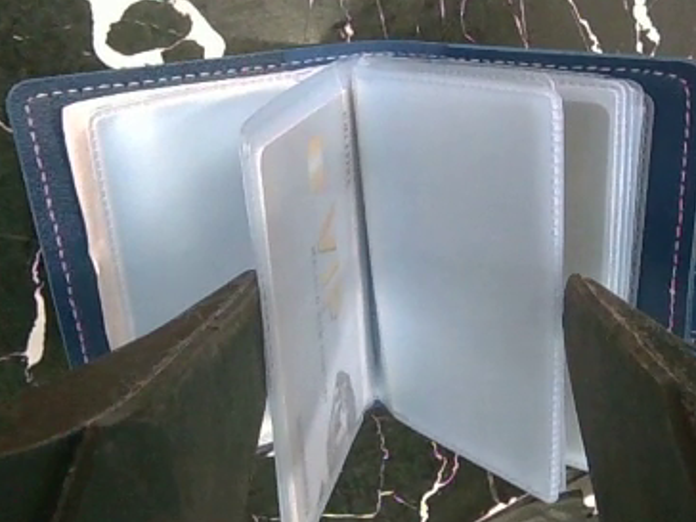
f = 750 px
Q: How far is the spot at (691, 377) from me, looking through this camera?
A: Around 8.9 cm.
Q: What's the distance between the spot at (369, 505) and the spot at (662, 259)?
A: Roughly 12.8 cm in a straight line.
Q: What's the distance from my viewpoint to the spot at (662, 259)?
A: 14.8 cm, roughly.
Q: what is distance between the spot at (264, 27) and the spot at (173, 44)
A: That's roughly 2.1 cm.
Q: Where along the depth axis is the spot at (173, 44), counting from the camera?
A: That's 16.6 cm.
